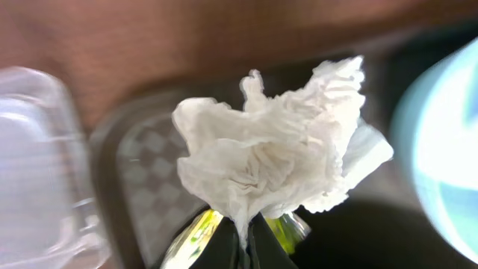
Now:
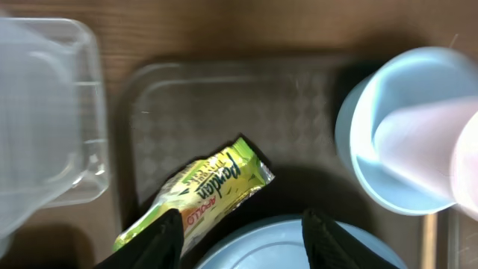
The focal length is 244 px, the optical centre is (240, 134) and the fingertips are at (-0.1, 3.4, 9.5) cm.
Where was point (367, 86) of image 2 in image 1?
[446, 74]
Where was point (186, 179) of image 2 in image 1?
[195, 236]
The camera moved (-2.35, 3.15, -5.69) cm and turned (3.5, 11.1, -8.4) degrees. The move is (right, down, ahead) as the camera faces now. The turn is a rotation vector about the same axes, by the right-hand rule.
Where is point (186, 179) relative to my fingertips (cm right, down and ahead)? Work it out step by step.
Same point in image 1: (195, 236)
Lens distortion: small
Corrected for the turn = (195, 236) rotated by (-3.5, -11.1, 8.4) degrees = (124, 249)
Parallax in y = 249 - 179 = 70 px
Pixels from centre = 249 - 134 = 115 px
Depth = (focal length * move down - pixels from centre * move ahead) / parallax = (244 * 3.15 - 115 * (-5.69)) / 70 = (768.6 - (-654.35)) / 70 = 1422.95 / 70 = 20.3 cm
Right of the camera = (x - centre x) * depth / focal length = (186 - 240) * 20.3 / 244 = -4.5 cm
Down from the camera = (y - centre y) * depth / focal length = (179 - 134) * 20.3 / 244 = 3.7 cm
From the fingertips = (right, down, depth) - fingertips = (-4.5, 3.7, 20.3) - (-0.1, 3.4, 9.5) = (-4.4, 0.3, 10.8) cm
Between the fingers? no
